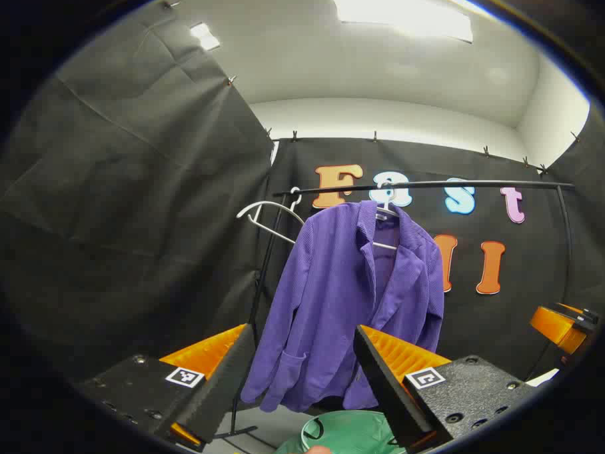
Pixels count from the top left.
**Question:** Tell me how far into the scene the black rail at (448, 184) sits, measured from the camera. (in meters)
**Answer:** About 0.408 m.

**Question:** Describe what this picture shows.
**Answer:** A wrist or hand-held gripper camera views a purple jacket hanging on a clothes rack beside an empty white hanger, with dark sheeting and colorful letters behind it and a green object on the floor below.

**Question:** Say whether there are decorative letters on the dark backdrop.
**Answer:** Yes, there are.

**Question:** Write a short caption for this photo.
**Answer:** A purple jacket hangs on a rack in front of a gripper.

